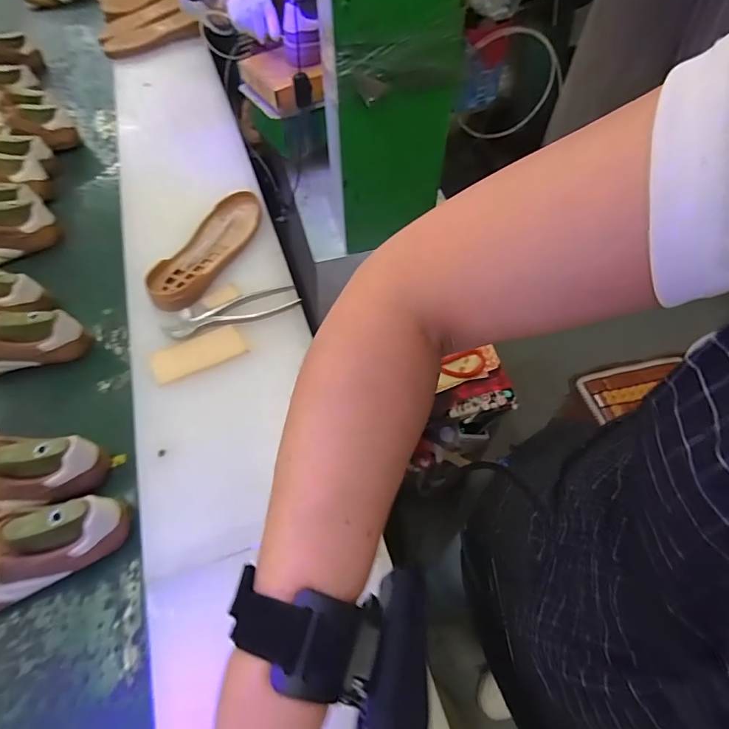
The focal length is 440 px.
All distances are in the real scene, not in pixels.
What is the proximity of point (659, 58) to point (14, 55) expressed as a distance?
176.3cm

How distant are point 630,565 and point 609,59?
146.3cm

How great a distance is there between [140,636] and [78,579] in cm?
10.2

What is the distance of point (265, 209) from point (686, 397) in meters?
0.707

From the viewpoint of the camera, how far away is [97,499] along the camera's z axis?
0.469 m

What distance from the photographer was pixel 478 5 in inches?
21.90

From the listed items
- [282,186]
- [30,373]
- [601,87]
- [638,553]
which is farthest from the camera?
[601,87]

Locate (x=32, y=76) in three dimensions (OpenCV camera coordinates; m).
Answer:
(-0.866, -0.748, 1.103)

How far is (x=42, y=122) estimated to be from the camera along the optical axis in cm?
93.9

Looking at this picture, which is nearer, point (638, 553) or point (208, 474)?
point (638, 553)

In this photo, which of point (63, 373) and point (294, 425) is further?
point (63, 373)

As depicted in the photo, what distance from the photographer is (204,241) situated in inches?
27.79

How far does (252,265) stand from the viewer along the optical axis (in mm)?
671

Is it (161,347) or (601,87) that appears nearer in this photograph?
(161,347)

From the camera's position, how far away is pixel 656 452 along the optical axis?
20.5 centimetres

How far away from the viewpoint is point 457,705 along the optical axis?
1.038m

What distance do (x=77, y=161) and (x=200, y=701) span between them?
106.4cm

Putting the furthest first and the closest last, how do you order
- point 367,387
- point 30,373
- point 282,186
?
point 282,186
point 30,373
point 367,387

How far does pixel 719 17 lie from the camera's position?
114.9 cm

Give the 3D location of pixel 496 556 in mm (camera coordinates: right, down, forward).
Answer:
(140, 207, 478)

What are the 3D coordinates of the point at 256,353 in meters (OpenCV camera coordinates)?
(-0.151, -0.014, 0.595)

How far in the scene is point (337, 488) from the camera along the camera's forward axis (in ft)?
0.618

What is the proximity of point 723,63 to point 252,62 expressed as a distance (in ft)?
2.977
